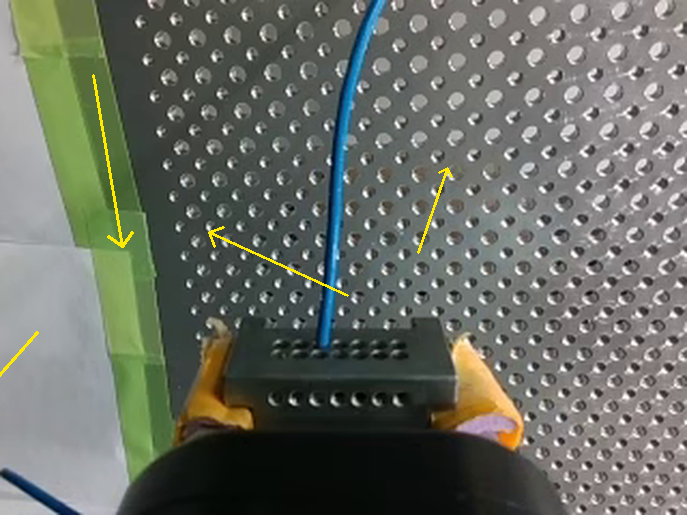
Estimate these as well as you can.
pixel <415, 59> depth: 350 millimetres
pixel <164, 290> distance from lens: 426 millimetres
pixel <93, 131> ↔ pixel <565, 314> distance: 306 millimetres
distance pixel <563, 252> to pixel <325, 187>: 145 millimetres
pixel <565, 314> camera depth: 400 millimetres
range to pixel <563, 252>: 383 millimetres
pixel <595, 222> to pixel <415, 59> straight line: 138 millimetres
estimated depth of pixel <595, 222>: 374 millimetres
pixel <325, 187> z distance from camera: 383 millimetres
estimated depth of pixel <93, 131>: 385 millimetres
